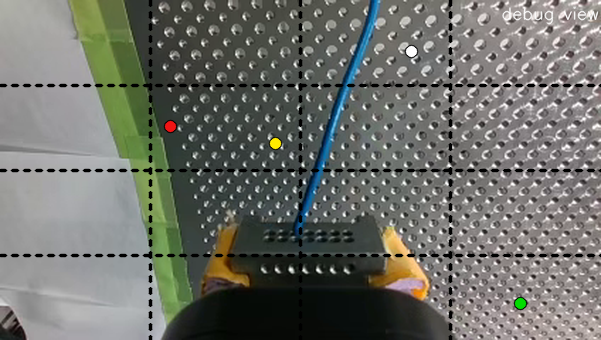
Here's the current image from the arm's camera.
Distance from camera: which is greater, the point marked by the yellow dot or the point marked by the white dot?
The point marked by the yellow dot
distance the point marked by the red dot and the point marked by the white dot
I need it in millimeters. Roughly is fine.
Roughly 235 mm
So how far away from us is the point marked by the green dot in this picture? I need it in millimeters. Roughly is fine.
Roughly 486 mm
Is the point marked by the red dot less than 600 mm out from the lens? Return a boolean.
True
